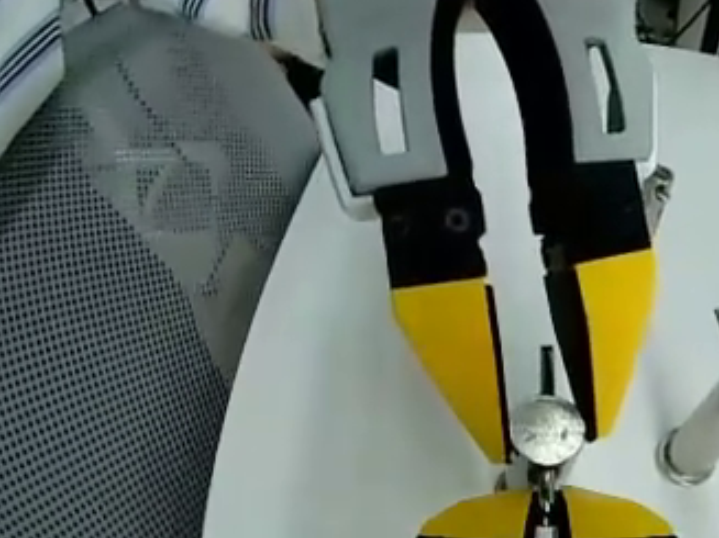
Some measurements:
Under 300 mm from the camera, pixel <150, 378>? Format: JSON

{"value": true}

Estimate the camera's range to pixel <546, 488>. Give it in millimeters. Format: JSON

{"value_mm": 100}

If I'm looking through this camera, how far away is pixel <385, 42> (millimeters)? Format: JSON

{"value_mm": 98}

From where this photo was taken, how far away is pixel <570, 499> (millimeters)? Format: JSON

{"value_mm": 90}

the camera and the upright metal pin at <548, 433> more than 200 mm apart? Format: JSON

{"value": false}

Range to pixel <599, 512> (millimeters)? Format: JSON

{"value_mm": 81}

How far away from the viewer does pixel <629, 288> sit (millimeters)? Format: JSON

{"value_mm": 91}

